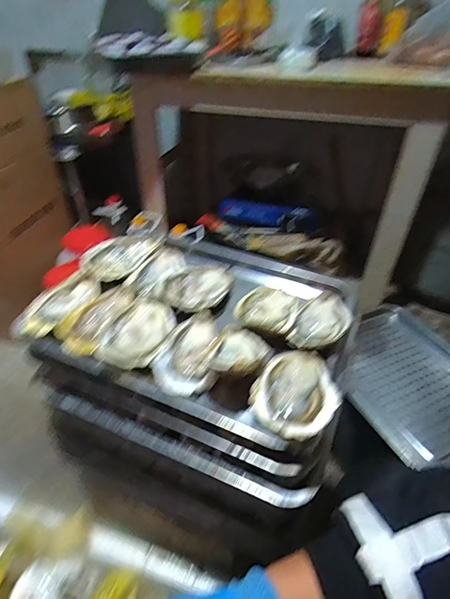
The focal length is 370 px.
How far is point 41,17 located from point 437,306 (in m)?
2.037

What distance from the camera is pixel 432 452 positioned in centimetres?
64.9

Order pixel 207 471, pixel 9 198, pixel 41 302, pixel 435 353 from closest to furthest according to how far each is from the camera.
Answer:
pixel 207 471 → pixel 41 302 → pixel 435 353 → pixel 9 198

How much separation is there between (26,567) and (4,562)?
42mm

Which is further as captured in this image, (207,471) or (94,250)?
(94,250)

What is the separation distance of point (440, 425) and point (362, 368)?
0.567ft

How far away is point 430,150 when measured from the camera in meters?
0.999

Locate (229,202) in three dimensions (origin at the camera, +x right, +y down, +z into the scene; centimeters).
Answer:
(1.9, -37.4, 142.4)

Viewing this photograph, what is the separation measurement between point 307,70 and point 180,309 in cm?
82.1

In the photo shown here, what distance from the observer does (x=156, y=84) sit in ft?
3.495

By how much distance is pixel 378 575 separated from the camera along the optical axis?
0.953 feet

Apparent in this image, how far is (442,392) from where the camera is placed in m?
0.768

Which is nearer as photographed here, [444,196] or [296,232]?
[444,196]

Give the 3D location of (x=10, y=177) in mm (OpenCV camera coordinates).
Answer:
(-603, -345, 1036)

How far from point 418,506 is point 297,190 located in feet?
4.242

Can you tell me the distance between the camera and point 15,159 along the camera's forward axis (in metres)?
1.038

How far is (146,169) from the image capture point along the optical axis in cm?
128.8

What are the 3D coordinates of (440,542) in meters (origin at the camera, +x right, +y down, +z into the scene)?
(0.176, 0.199, 0.302)

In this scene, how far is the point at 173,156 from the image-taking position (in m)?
1.850

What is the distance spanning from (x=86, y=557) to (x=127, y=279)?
42.3cm

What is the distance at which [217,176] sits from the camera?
69.11 inches

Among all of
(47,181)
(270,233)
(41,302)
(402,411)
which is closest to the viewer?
(41,302)

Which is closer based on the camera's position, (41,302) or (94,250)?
(41,302)
